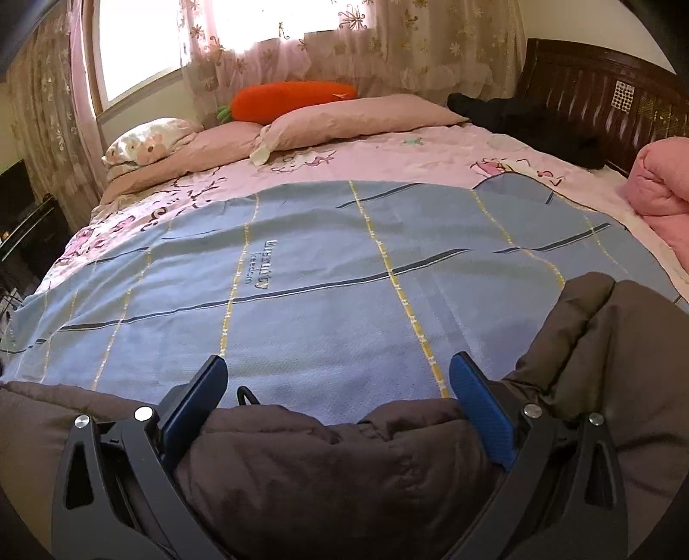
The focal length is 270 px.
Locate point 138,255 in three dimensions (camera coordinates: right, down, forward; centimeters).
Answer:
(-31.3, -3.8, 31.6)

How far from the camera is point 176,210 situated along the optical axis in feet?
1.460

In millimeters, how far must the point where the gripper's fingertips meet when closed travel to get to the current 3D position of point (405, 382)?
61

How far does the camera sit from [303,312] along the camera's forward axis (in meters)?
0.219

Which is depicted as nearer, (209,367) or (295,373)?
(209,367)

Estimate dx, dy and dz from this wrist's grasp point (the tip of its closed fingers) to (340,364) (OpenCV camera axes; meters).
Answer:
(-0.002, 0.023, 0.049)

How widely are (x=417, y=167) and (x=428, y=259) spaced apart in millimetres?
275

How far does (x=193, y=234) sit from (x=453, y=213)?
1.182ft

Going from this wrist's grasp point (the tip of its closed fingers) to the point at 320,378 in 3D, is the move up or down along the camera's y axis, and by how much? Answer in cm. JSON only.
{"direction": "down", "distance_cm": 3.1}

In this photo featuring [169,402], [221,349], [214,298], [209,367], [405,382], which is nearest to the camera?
[169,402]

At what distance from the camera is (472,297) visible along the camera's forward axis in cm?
20.7

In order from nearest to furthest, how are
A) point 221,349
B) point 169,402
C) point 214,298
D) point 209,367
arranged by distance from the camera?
point 169,402
point 209,367
point 221,349
point 214,298

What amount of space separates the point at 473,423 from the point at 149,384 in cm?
23.5

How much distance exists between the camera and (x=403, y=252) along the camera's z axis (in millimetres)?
264

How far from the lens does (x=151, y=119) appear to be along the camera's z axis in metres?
0.790

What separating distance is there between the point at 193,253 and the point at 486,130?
2.841 ft

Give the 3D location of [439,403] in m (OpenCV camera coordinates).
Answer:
(0.043, 0.054, 0.101)

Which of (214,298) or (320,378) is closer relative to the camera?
(320,378)

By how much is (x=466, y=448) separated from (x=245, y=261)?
0.890ft

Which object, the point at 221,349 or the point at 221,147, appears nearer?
the point at 221,349

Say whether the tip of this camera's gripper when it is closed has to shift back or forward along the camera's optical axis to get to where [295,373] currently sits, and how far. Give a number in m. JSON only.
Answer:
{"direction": "forward", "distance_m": 0.047}

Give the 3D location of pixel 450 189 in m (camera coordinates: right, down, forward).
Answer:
(0.160, -0.133, 0.350)

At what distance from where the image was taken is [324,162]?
523mm

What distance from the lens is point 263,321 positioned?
0.703 feet

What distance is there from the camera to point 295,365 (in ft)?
0.593

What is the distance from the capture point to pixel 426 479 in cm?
6.9

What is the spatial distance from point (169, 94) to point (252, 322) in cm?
120.9
